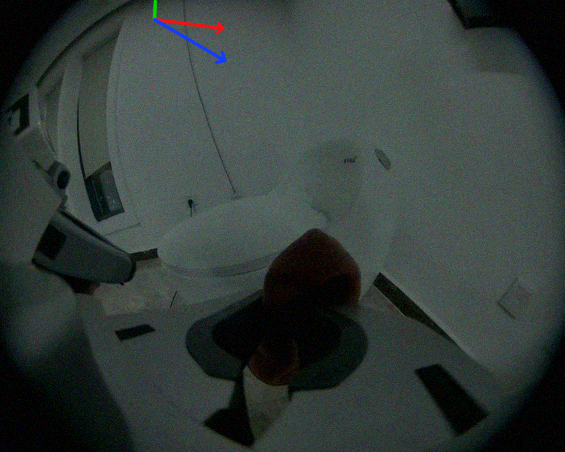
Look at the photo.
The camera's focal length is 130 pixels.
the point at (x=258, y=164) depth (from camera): 900 mm
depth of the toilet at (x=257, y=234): 247 mm
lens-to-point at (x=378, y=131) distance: 396 mm
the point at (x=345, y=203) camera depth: 239 mm
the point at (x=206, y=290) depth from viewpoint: 210 mm
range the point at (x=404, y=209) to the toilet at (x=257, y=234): 511 mm
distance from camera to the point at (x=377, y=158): 207 mm
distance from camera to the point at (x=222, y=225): 295 mm
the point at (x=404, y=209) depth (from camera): 380 mm
